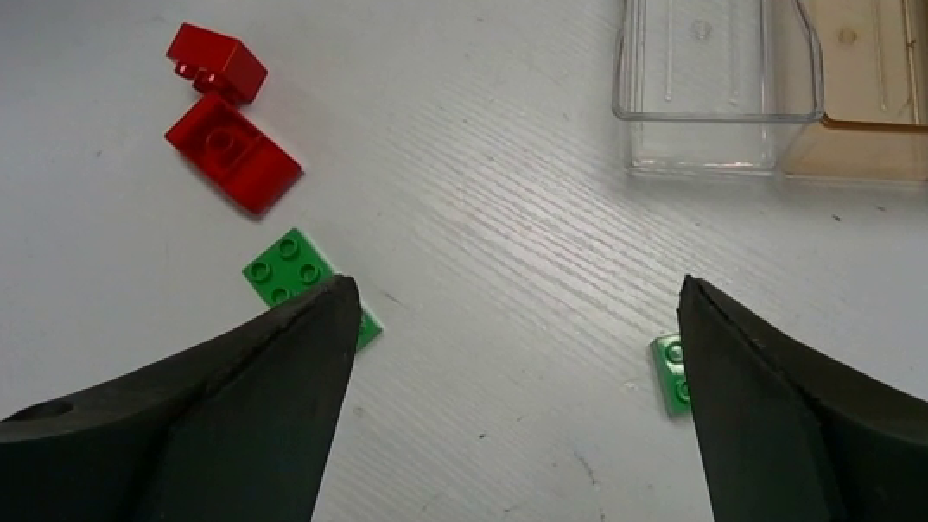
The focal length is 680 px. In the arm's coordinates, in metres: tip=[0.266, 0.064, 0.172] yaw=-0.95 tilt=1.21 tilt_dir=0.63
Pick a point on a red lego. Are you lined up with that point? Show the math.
Red lego: at (213, 135)
Going straight down, the gripper lands at: (543, 371)
Gap right in the picture ≈ -0.156 m
Gap up in the picture ≈ 0.105 m
Picture right, in the arm's axes = (cos(yaw), sin(yaw)) = (cos(-0.95), sin(-0.95)) = (0.582, -0.813)
Picture up, in the arm's axes = (-sin(yaw), cos(yaw)) = (0.813, 0.582)
Move = gap right * picture right + gap up * picture up = -0.156 * (0.582, -0.813) + 0.105 * (0.813, 0.582) = (-0.005, 0.188) m
Goal = tip + move = (0.266, 0.064) + (-0.005, 0.188) = (0.261, 0.252) m
Distance to move = sqrt((-0.005)^2 + 0.188^2) = 0.188 m
Lined up (within 0.02 m)? 0.188 >= 0.02, so no
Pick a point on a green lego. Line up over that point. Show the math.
Green lego: at (291, 268)
Going straight down, the gripper lands at: (543, 371)
Gap right in the picture ≈ -0.116 m
Gap up in the picture ≈ 0.045 m
Picture right, in the arm's axes = (cos(yaw), sin(yaw)) = (cos(-0.95), sin(-0.95)) = (0.582, -0.813)
Picture up, in the arm's axes = (-sin(yaw), cos(yaw)) = (0.813, 0.582)
Move = gap right * picture right + gap up * picture up = -0.116 * (0.582, -0.813) + 0.045 * (0.813, 0.582) = (-0.031, 0.120) m
Goal = tip + move = (0.266, 0.064) + (-0.031, 0.120) = (0.235, 0.184) m
Distance to move = sqrt((-0.031)^2 + 0.120^2) = 0.124 m
Lined up before the move (within 0.02 m)? 0.124 >= 0.02, so no
